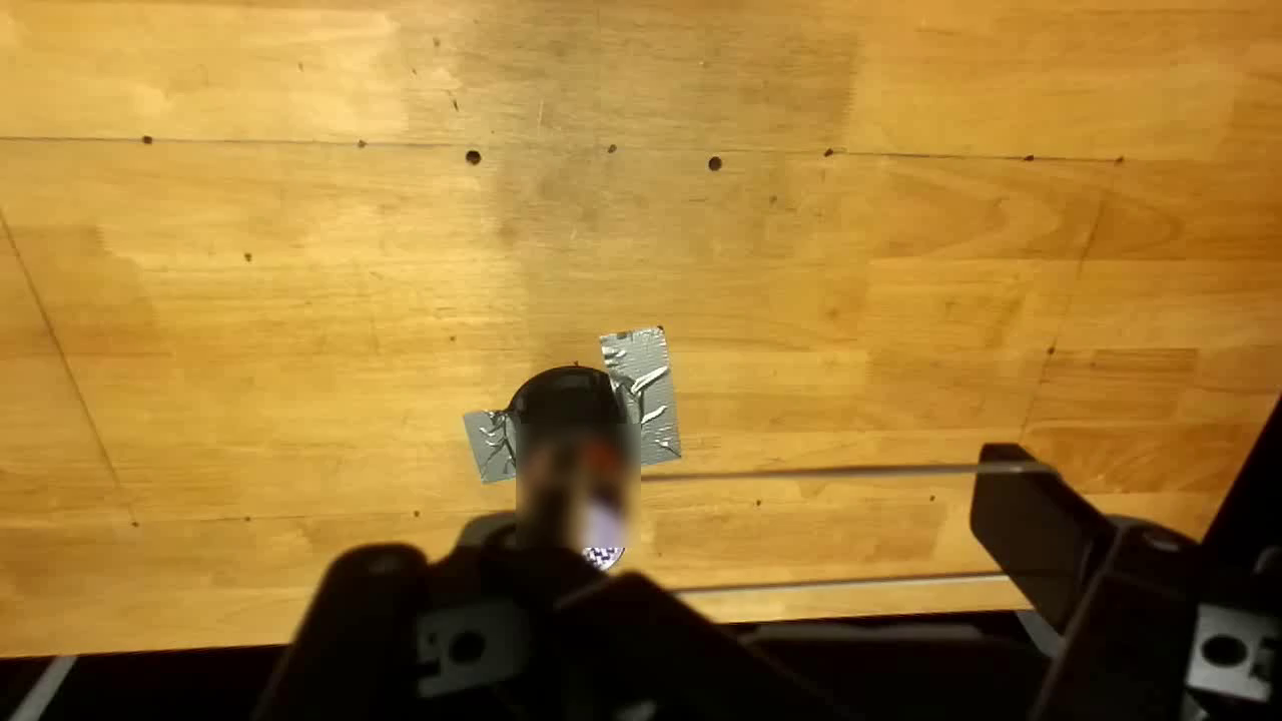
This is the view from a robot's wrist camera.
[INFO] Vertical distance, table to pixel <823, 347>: 0.000 m
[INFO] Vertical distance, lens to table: 0.488 m
